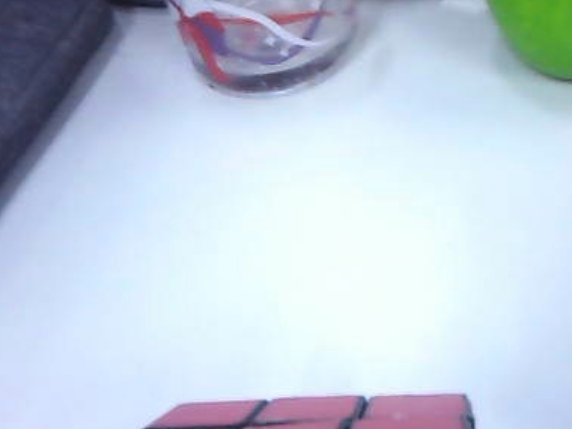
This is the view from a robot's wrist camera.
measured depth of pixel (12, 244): 0.25 metres.
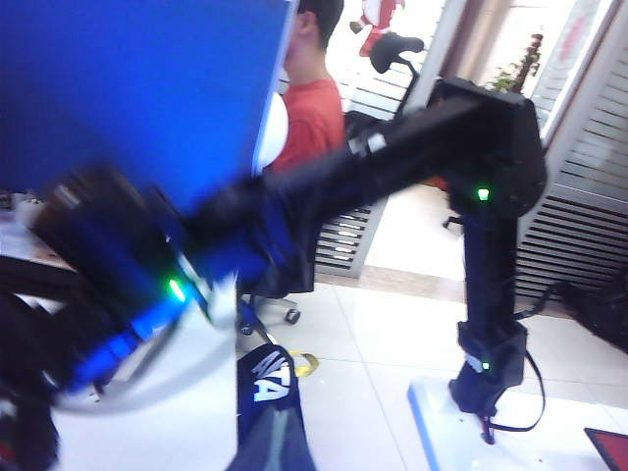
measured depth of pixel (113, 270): 0.28 metres.
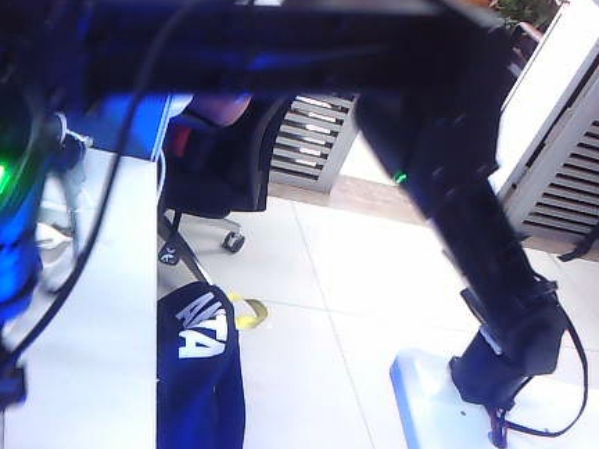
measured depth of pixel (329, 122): 2.41 metres.
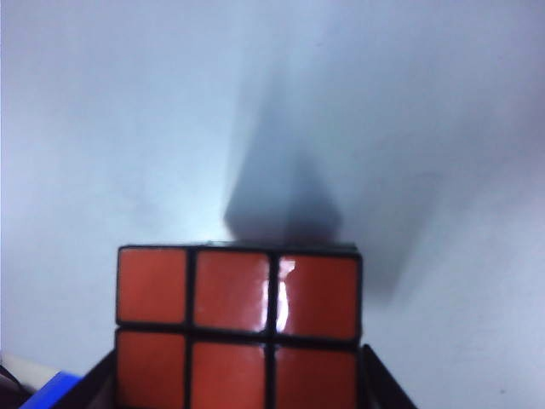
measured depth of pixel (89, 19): 0.14 metres.
